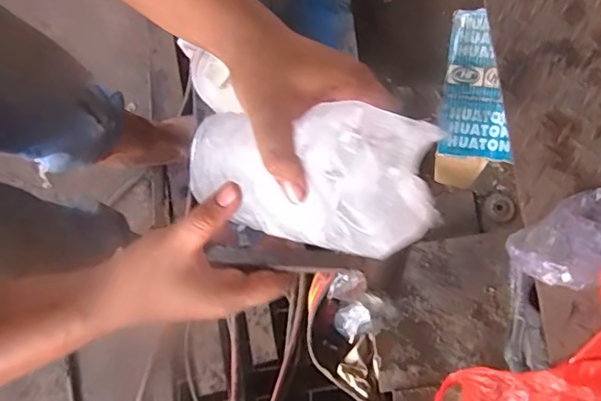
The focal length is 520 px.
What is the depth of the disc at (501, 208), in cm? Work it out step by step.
Endpoints: (482, 208), (516, 208)
Real span ≈ 8.6 cm
Span in the image = 516 − 482 = 34 px
Depth = focal length × real span / span in the image = 520 × 8.6 / 34 = 131.5 cm
